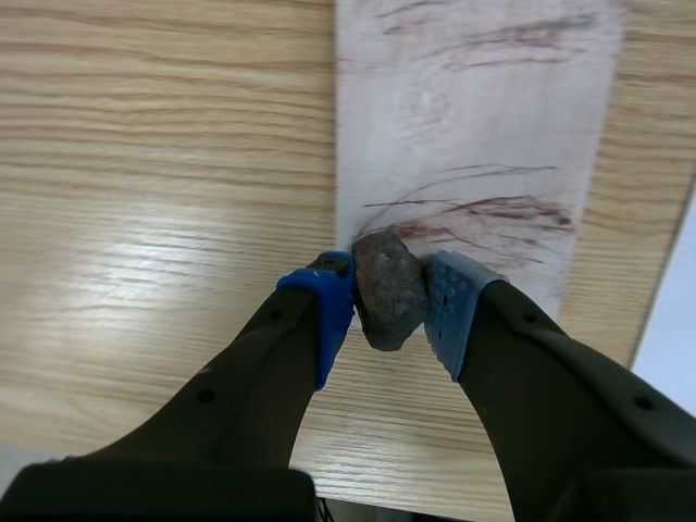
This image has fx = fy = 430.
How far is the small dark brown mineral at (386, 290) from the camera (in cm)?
12.4
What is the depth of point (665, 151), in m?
0.10
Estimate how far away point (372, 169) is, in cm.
10.1
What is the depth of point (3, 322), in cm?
16.0
